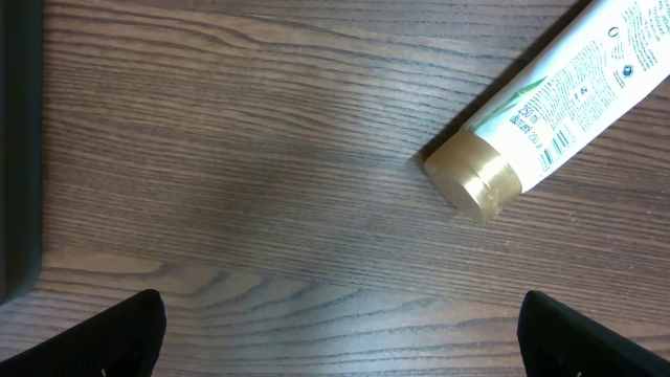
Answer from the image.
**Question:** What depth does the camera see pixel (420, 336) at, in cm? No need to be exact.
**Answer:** Somewhere near 24 cm.

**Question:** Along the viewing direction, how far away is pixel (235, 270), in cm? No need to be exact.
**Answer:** I'd say 23 cm.

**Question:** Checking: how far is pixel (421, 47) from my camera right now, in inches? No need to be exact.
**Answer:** It's about 8 in away.

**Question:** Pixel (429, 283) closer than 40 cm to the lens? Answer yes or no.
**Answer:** yes

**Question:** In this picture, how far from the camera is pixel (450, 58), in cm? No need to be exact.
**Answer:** That's 21 cm.

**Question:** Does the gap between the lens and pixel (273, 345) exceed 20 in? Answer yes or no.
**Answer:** no

